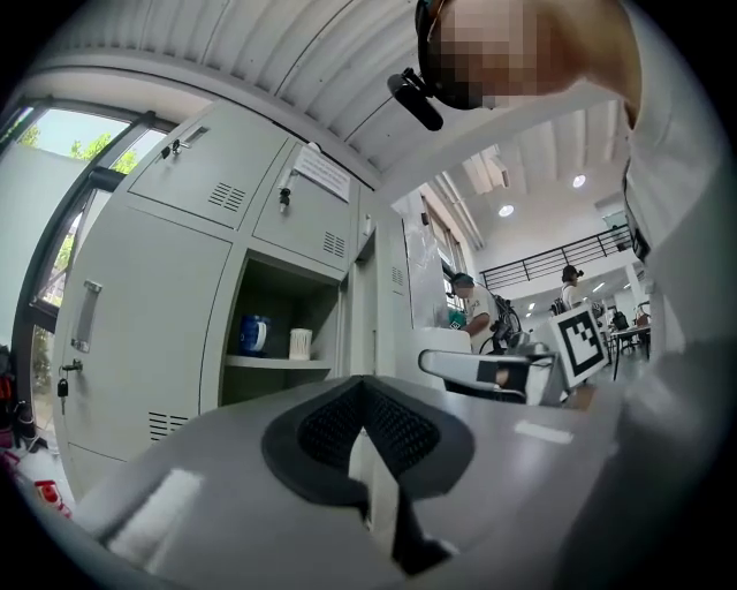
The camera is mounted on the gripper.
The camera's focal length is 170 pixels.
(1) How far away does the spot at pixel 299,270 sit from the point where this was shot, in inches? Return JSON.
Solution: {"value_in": 15.3}
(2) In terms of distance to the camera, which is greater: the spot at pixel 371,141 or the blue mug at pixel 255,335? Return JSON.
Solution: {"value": "spot at pixel 371,141"}
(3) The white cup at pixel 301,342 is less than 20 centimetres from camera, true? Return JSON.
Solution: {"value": false}
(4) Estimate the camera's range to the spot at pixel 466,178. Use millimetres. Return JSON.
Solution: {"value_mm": 3804}
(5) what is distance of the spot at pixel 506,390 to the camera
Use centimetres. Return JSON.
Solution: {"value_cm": 12.3}
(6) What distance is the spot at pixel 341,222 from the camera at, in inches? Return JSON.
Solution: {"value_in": 20.1}
